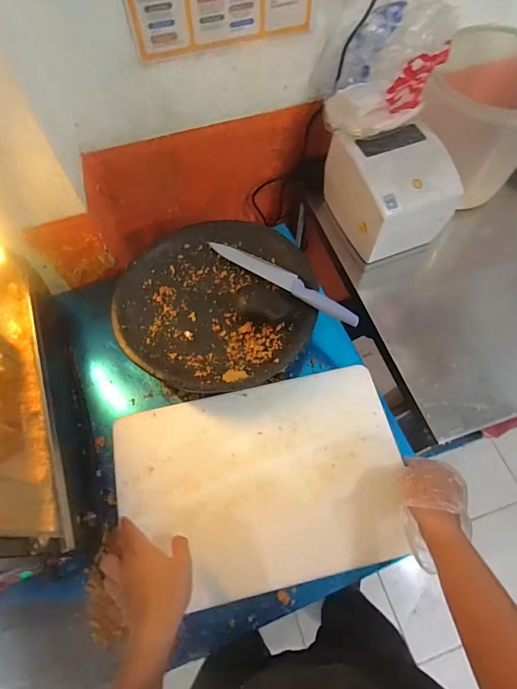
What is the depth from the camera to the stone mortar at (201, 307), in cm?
71.7
